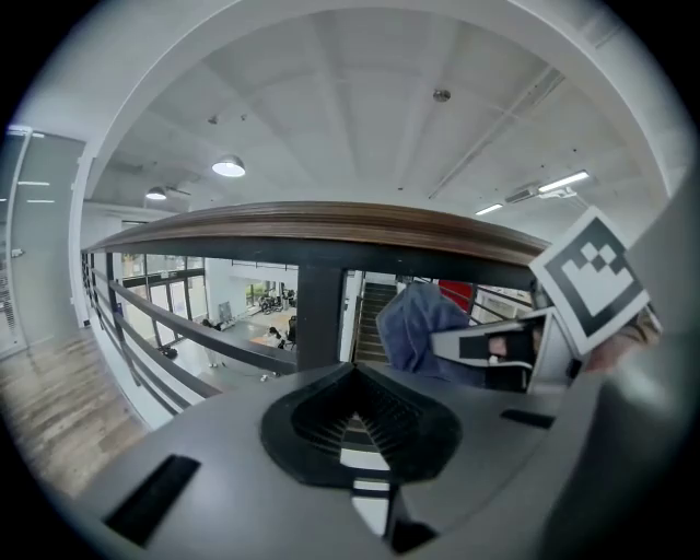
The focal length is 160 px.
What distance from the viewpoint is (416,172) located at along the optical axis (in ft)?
13.920

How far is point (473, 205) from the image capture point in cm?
511.9

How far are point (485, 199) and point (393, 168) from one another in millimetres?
3385

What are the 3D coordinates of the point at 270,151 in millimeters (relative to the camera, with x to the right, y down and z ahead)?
(-2179, -3440, 3416)

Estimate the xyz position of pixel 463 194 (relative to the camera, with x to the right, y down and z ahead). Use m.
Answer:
(3.716, -2.999, 4.646)

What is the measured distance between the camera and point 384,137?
9.820 ft

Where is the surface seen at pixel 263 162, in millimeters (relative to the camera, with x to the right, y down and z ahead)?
(-2633, -3486, 3842)

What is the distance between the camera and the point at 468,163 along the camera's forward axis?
295.8cm

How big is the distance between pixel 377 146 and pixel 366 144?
10.53 inches

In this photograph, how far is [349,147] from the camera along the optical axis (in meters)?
3.467

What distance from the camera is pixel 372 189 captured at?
5.717 metres

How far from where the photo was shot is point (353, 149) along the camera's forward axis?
356.6cm

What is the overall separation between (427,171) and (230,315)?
10.274 m

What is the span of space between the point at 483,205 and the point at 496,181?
1798mm

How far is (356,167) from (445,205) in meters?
3.768

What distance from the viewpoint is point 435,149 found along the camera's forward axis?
3019 millimetres

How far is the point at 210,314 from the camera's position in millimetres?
6073
